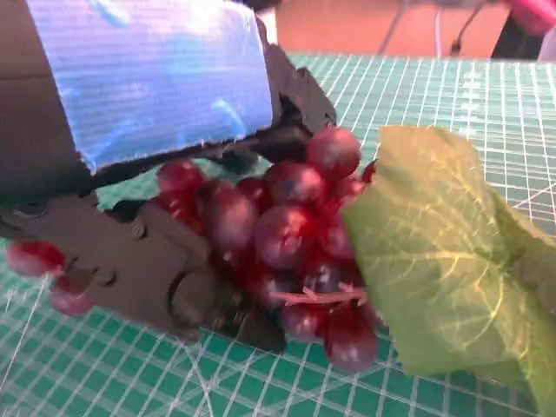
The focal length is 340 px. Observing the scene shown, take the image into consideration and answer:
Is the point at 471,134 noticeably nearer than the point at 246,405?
No

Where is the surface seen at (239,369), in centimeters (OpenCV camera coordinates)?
(-1.4, 5.8, 12.3)

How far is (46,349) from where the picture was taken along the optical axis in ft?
0.453

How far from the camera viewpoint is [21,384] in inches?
5.19

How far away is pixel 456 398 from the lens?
10.7 centimetres

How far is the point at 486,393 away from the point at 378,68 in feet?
0.771

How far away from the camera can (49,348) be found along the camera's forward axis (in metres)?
0.138

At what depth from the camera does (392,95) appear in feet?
0.776

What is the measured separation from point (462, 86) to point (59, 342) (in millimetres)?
276

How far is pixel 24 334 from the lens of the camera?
144mm

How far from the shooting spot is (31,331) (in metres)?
0.144

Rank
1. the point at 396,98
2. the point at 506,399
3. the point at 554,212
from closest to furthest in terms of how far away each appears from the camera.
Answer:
the point at 506,399 < the point at 554,212 < the point at 396,98

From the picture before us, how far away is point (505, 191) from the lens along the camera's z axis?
0.163m

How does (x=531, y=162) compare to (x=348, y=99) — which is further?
(x=348, y=99)

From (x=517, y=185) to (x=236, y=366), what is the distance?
6.08 inches

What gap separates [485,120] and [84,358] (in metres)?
0.241

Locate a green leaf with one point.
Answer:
(434, 268)

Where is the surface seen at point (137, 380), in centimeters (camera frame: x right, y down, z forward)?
(-5.1, 6.3, 12.5)
